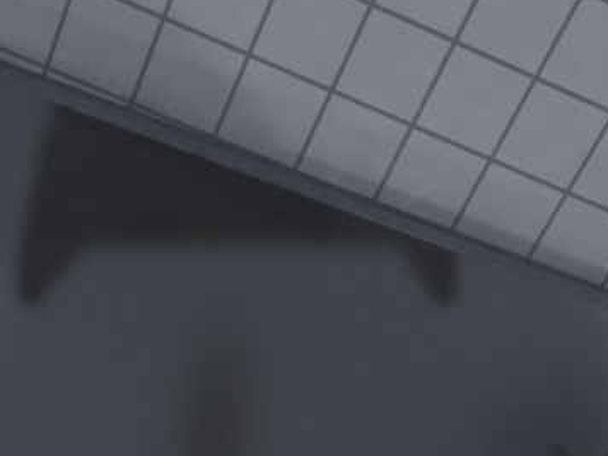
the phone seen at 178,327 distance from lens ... 14 centimeters.
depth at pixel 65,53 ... 13 centimeters.
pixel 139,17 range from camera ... 13 centimeters.
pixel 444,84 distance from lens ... 13 centimeters.
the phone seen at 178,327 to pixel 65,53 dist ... 5 centimeters.
